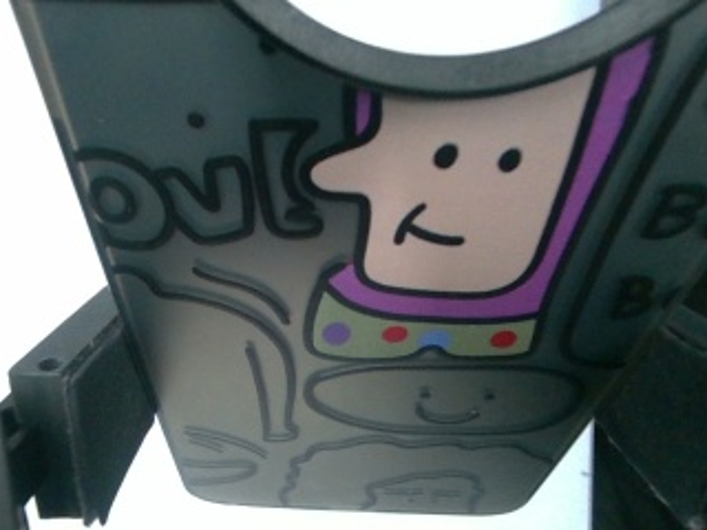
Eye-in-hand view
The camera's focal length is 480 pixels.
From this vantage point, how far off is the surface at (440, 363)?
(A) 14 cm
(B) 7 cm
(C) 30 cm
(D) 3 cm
(B)

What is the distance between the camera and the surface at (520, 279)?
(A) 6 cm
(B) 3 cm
(A)

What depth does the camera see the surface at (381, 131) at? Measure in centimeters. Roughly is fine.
5 cm

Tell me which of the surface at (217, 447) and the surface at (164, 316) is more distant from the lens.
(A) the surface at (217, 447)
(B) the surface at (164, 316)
(A)

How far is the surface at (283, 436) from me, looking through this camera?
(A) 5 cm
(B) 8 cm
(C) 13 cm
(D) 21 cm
(B)

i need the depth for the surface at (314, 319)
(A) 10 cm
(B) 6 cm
(B)

